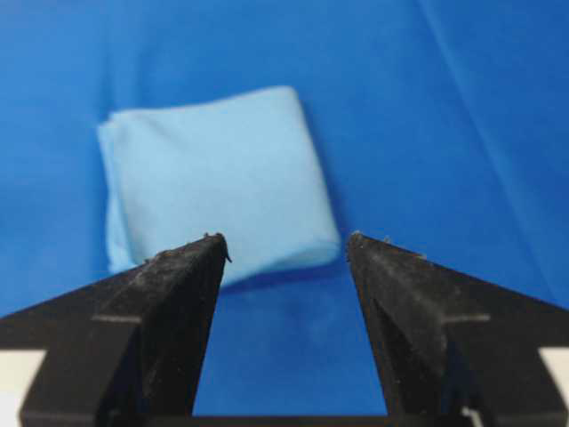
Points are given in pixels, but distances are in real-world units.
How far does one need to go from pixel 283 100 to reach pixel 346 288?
165mm

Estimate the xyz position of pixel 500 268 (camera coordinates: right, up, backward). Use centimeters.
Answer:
(14.3, -3.0, -37.6)

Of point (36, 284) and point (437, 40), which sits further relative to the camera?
point (437, 40)

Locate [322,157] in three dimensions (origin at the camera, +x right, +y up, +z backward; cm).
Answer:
(3.1, 4.8, -42.8)

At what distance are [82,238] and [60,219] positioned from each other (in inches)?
0.97

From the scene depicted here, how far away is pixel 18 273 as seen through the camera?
0.379m

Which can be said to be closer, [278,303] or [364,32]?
[278,303]

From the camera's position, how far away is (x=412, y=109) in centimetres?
45.2

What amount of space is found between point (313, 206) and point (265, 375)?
0.391 feet

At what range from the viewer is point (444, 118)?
44.7 centimetres

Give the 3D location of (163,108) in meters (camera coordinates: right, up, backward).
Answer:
(-0.092, 0.088, -0.452)

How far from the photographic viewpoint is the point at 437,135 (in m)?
0.438

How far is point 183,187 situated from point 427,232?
17.2cm

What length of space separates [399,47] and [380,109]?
0.076 meters

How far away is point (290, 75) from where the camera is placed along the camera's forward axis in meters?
0.476

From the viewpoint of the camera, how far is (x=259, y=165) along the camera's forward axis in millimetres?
419

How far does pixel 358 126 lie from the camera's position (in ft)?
1.457

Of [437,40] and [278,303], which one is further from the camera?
[437,40]

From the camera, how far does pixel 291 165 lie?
41.9 centimetres

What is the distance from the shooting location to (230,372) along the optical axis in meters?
0.340

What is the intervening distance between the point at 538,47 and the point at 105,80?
1.197 ft
